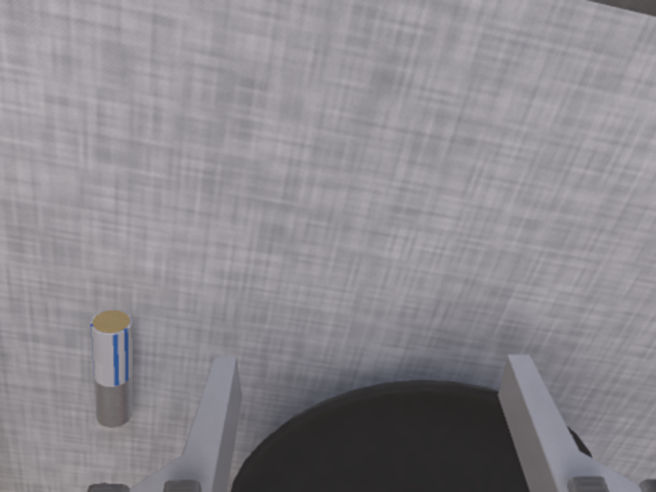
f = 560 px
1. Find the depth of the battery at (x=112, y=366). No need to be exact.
210 millimeters.
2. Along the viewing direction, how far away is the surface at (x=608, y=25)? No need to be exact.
161 millimeters.
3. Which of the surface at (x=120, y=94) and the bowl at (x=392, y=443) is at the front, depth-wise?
The surface at (x=120, y=94).
